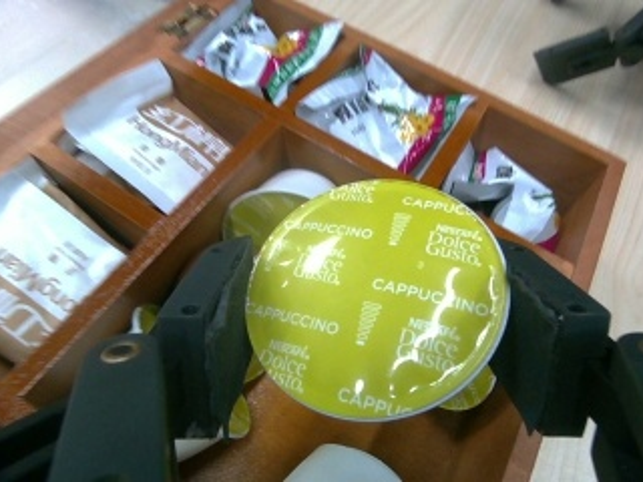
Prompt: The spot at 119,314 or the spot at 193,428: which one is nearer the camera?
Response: the spot at 193,428

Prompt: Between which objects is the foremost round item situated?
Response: The round yellow-green capsule is between the two black fingers of the gripper.

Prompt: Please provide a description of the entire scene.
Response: A black gripper holds a yellow-green Nescafé Dolce Gusto cappuccino capsule above a brown wooden box divided into compartments. More capsules lie beneath it, while the surrounding compartments contain white and brown packets and shiny, colorful wrapped packets. The box rests on a light surface with a wood-grain pattern.

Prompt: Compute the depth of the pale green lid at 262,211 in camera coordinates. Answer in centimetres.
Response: 15.8cm

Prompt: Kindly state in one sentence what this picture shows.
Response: The picture shows a gripper holding a cappuccino capsule over a divided wooden box containing capsules and assorted packets.

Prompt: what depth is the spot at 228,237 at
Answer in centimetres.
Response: 16.9cm

